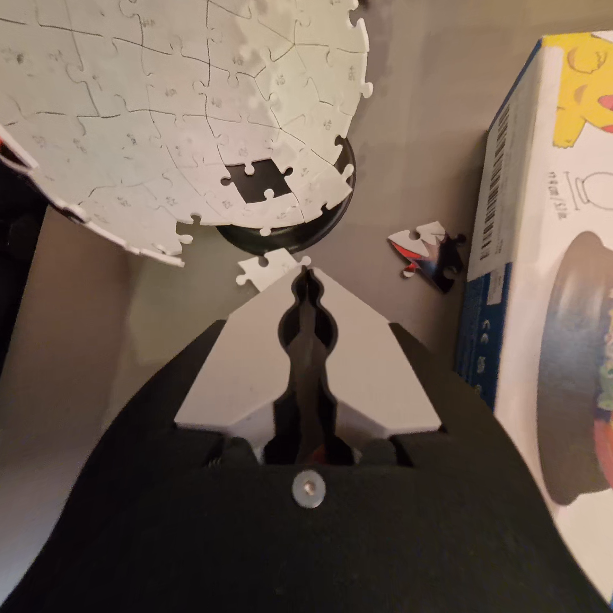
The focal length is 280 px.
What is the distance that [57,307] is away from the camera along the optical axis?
0.617ft

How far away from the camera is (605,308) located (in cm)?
8.5

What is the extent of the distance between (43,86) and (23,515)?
9.51 inches

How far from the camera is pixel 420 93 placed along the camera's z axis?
14.8cm

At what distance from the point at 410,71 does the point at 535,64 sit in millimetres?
74

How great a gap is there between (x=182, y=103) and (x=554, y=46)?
0.513 ft

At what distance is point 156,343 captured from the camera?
17.2 centimetres

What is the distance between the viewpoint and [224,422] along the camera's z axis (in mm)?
65

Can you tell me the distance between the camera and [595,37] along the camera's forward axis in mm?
90

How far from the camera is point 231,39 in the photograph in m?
0.130

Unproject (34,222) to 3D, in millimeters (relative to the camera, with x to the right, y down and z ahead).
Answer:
(-192, -59, 196)

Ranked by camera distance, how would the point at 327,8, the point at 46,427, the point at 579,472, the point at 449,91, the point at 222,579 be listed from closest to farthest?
1. the point at 222,579
2. the point at 579,472
3. the point at 327,8
4. the point at 449,91
5. the point at 46,427

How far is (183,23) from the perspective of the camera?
122 millimetres

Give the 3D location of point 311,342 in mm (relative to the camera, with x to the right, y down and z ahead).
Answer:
(3, 19, 152)

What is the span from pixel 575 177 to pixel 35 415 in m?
0.303

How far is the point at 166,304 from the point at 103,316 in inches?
1.79

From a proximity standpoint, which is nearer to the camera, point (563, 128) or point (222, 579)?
point (222, 579)

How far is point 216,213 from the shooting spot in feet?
0.481

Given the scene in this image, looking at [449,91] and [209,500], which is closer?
[209,500]

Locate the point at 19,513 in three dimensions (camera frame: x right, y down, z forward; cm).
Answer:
(-18.1, 13.0, 18.2)

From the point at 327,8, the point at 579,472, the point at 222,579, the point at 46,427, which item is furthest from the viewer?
the point at 46,427

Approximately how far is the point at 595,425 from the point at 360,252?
10.8 cm

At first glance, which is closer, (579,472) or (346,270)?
(579,472)
